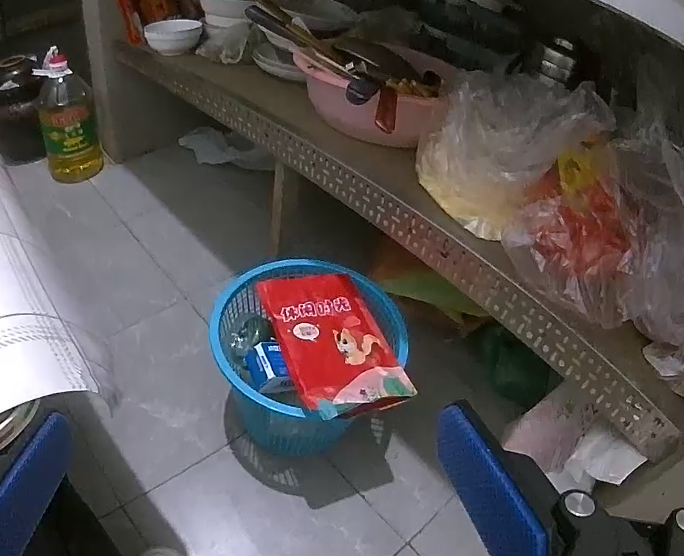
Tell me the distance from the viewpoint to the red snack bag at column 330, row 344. 54.7 centimeters
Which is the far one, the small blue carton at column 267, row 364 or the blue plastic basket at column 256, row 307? The blue plastic basket
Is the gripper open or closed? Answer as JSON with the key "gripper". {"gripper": "open"}
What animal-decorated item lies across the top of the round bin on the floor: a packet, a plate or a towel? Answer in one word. Packet
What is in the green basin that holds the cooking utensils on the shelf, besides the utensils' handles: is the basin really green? No, the basin is pink.
